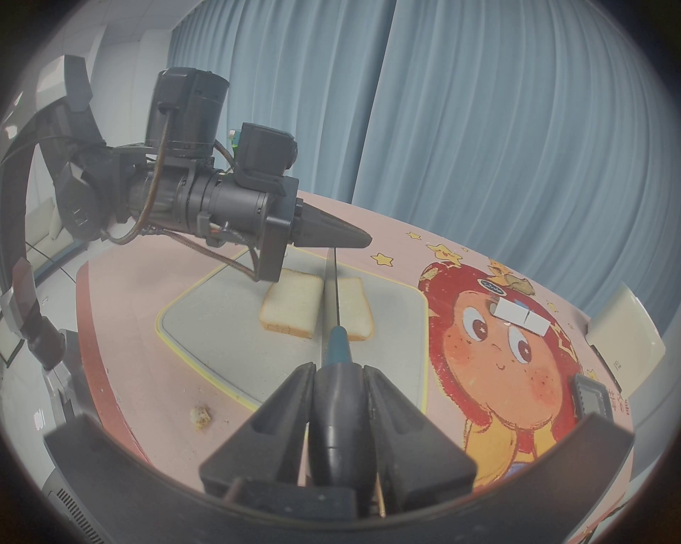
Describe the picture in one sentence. A robot gripper holds a knife over bread on a grey board, with a second robot arm reaching in from the left above a pink table decorated with a cartoon character.
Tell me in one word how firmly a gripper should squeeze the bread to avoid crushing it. Gently
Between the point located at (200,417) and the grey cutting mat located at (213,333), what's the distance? The distance is about 0.072 m.
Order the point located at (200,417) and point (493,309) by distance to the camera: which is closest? The point located at (200,417) is closer.
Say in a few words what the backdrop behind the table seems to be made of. Pleated blue-grey fabric
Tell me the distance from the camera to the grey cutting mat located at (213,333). Its depth is about 0.142 m.
